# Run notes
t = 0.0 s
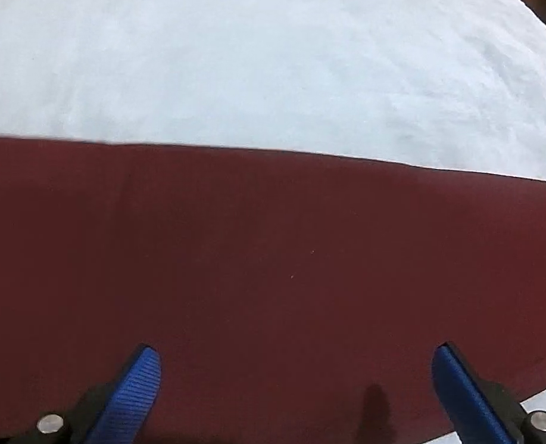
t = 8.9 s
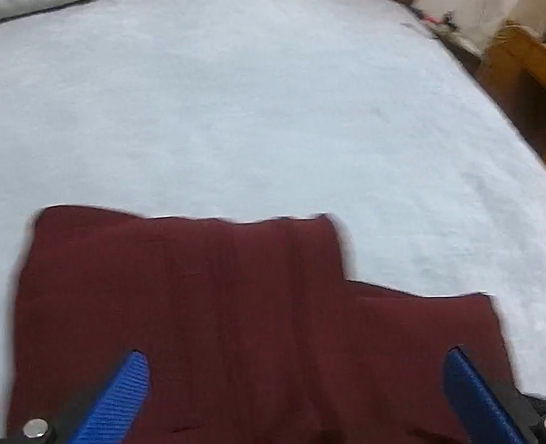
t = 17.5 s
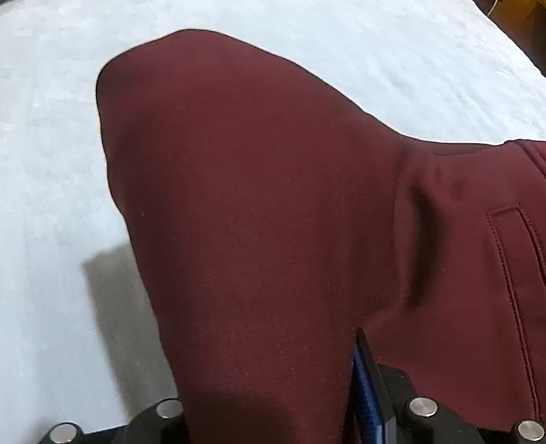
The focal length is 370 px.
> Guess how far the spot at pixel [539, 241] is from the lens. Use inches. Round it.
6 in.
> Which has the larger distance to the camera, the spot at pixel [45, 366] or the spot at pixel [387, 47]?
The spot at pixel [387, 47].
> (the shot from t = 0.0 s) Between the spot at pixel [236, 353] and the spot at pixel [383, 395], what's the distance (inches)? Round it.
3 in.
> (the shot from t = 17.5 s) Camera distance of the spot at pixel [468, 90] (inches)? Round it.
19 in.
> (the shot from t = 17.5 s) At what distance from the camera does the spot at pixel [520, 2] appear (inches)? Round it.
57 in.
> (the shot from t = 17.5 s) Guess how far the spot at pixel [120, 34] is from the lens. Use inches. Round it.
16 in.
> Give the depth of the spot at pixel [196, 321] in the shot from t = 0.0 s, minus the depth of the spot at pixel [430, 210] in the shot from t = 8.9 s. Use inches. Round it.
-11 in.
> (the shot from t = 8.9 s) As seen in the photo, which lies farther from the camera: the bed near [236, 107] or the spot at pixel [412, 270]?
The bed near [236, 107].
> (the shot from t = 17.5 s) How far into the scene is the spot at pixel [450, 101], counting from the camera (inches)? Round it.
17 in.
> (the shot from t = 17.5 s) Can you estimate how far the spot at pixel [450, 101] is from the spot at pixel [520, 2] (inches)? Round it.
74 in.
